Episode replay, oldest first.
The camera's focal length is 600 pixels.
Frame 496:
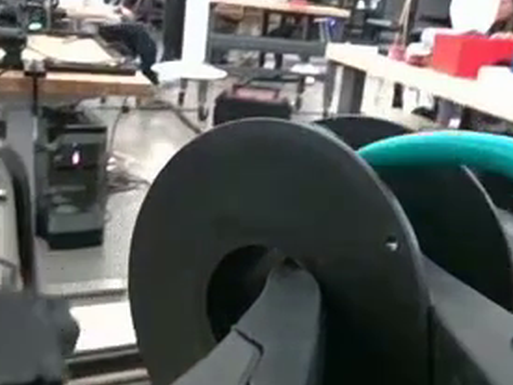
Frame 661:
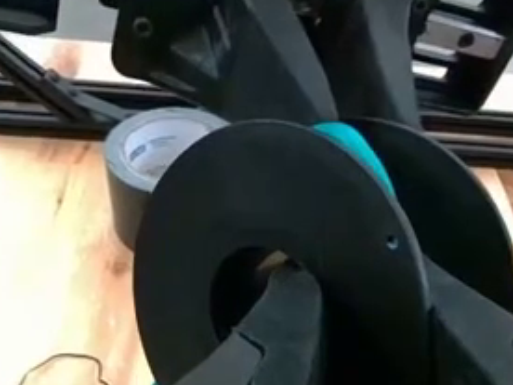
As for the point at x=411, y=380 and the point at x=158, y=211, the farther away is the point at x=158, y=211.
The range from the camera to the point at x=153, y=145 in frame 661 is 0.47 m.
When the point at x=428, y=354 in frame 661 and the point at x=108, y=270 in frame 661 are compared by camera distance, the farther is the point at x=108, y=270 in frame 661.
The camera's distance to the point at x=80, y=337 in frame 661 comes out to 0.42 m.
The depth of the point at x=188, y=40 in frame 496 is 3.38 m.
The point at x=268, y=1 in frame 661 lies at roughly 0.14 m from the camera.
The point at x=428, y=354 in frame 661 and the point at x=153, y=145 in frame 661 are 0.41 m apart.
